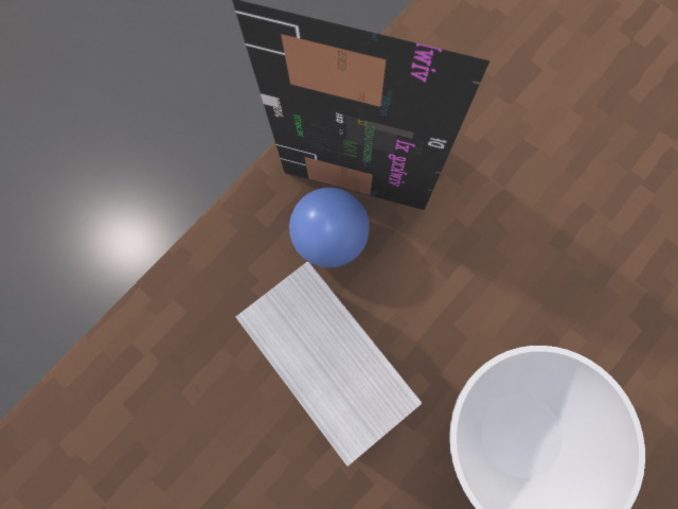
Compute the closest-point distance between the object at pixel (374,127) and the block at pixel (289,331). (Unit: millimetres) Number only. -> 53
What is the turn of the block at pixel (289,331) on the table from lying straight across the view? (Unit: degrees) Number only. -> 52
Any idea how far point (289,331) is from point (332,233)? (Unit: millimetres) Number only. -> 49
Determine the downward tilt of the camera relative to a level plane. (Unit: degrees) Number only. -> 76
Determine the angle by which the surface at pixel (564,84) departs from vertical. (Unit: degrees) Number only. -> 90
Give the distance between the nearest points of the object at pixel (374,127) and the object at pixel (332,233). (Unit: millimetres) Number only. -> 9
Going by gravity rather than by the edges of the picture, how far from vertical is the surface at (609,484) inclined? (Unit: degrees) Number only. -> 24
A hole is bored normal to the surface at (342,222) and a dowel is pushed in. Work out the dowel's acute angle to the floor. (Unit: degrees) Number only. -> 68
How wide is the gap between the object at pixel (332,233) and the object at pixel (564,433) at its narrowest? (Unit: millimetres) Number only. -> 77
